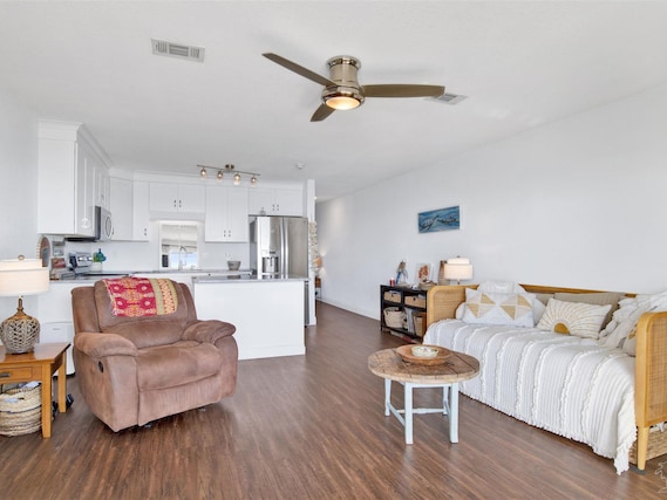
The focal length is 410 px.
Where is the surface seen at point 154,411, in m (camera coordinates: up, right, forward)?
(-1.09, -1.21, 2.78)

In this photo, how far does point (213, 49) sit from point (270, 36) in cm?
41

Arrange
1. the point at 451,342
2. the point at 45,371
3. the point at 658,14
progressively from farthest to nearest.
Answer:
the point at 451,342, the point at 45,371, the point at 658,14

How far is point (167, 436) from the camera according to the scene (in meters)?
2.70

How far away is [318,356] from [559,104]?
3499 millimetres

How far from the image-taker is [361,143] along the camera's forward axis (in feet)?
15.3

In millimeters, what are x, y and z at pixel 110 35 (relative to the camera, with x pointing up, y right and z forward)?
(1259, -1304, 2428)

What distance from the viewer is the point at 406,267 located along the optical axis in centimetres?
624

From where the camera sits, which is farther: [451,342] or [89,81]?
[451,342]

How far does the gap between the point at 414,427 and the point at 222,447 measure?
1.26 metres

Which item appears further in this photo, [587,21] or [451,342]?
[451,342]

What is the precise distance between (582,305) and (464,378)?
5.27ft

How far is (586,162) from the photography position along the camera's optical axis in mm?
3641

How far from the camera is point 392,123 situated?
395 cm

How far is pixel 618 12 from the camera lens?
2.13 meters

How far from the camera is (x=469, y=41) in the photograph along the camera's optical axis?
2.43 m

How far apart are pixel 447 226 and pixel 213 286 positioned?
3047mm

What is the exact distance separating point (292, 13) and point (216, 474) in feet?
8.21

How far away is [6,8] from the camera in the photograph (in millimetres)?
2207

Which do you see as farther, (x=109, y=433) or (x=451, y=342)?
(x=451, y=342)

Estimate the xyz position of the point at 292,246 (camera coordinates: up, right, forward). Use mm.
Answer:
(59, -690, 6923)

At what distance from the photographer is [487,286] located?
4.13 meters

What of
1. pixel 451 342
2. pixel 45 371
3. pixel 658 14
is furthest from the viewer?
pixel 451 342
